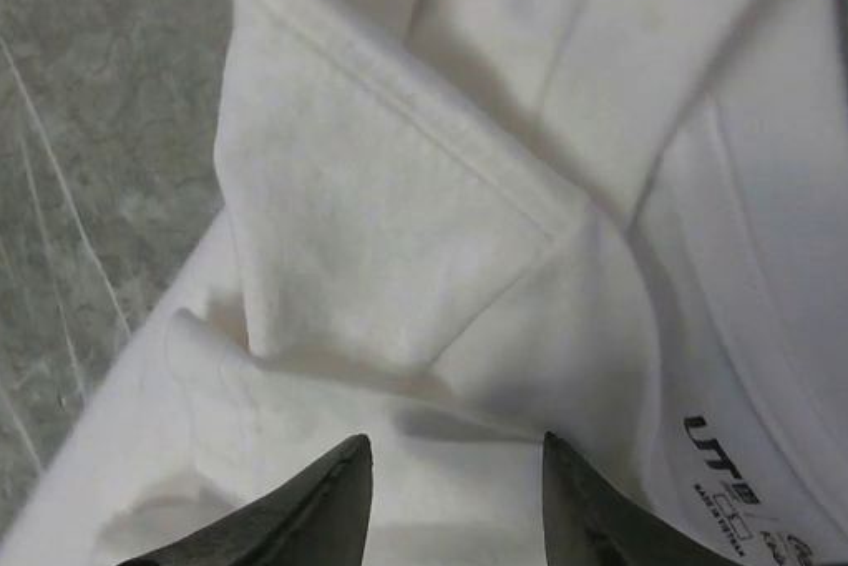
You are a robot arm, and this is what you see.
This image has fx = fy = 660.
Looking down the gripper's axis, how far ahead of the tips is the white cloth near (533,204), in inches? 1.1 in.
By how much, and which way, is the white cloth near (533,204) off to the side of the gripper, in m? Right by 0.016 m.
